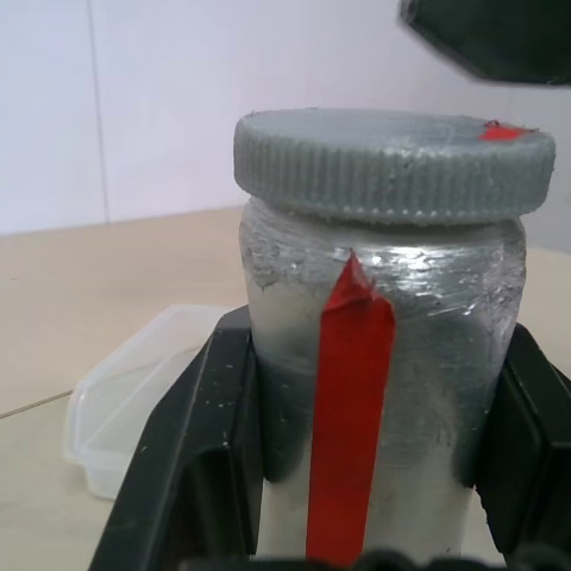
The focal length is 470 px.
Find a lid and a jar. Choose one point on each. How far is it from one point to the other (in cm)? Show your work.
Lid: at (393, 162), depth: about 5.5 cm
Jar: at (377, 358), depth: about 6.1 cm
Gap in the image plane: about 2.4 cm
Depth gap = 6.1 - 5.5 = 0.6 cm
Straight-line distance = sqrt(gap in the image plane^2 + depth gap^2) = sqrt(2.4^2 + 0.6^2) = 2.5 cm
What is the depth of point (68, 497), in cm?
18.6
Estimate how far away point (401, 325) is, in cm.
6.0
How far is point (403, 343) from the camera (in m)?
0.060
